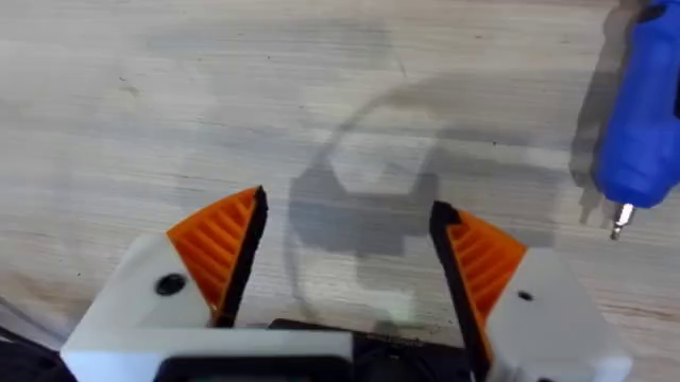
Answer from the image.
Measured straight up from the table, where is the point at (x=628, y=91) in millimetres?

28mm

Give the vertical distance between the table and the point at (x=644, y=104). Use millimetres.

36mm

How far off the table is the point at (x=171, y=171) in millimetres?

0mm

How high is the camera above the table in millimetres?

273mm

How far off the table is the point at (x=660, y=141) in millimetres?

41mm

